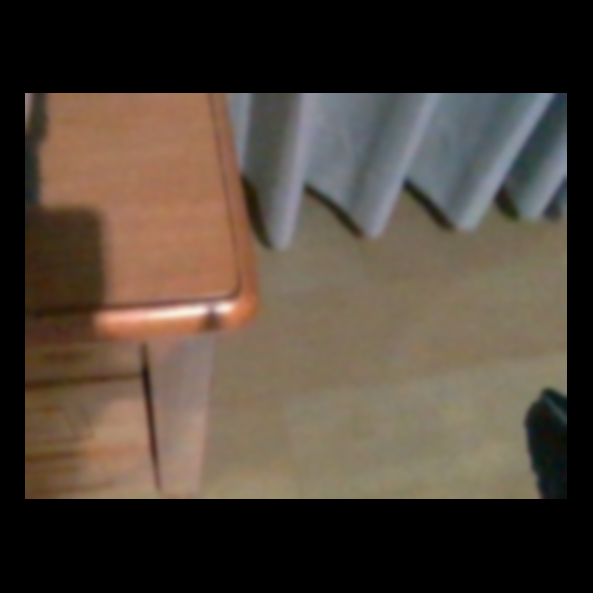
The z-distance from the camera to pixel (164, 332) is 11.9 in.
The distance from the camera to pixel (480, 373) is 33.9 in.
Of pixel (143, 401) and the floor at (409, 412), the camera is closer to pixel (143, 401).
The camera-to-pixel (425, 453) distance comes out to 31.5 in.
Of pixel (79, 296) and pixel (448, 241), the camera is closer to pixel (79, 296).
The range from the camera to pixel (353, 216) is 35.5 in.
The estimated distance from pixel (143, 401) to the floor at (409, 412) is 17.6 in.
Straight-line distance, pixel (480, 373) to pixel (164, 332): 24.5 in.
